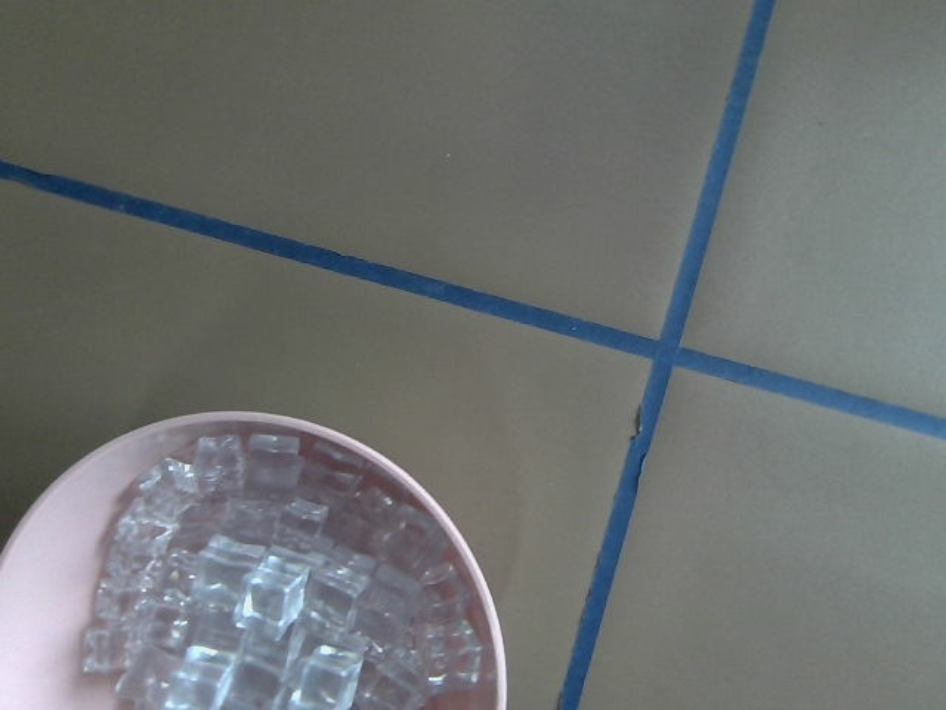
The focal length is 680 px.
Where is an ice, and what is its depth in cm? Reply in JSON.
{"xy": [228, 558], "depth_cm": 30.5}
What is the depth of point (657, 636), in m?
0.342
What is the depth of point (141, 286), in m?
0.367
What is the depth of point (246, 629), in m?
0.305
